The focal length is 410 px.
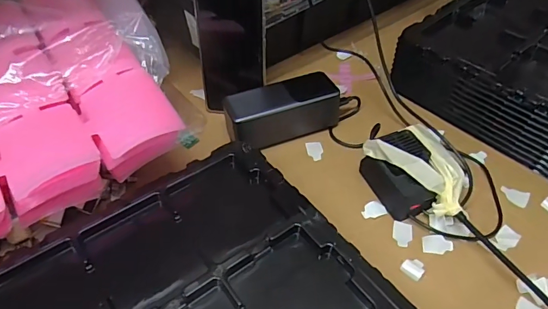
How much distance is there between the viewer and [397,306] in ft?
1.027

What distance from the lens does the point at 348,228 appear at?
401 millimetres

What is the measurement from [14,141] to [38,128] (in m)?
0.023

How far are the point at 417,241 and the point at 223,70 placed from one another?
0.326 meters

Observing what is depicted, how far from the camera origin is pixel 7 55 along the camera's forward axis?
1.441ft

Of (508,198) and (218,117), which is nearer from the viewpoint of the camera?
(508,198)

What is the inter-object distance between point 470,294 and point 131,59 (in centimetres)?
39.4

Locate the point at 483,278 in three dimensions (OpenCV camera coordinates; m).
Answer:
(0.187, 0.111, 0.365)

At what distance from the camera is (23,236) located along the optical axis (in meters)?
0.383

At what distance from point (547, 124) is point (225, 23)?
40.9cm

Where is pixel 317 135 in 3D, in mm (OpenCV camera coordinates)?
(52, -23, 489)

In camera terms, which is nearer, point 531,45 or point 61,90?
point 61,90

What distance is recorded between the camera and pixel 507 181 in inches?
17.02

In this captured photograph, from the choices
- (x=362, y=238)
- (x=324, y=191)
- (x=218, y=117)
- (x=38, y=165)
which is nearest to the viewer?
(x=38, y=165)

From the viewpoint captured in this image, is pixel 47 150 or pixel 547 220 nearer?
pixel 47 150

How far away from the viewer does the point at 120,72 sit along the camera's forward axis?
420 mm

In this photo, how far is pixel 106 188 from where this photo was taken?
428 mm

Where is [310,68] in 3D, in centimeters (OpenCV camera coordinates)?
(5.3, -12.3, 58.5)

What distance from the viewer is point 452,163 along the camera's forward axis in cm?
39.6

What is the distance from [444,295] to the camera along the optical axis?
0.354 m

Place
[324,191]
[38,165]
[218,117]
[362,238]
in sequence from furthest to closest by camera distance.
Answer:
[218,117], [324,191], [362,238], [38,165]

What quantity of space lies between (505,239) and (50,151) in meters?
0.430

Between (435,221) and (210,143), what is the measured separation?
262 millimetres
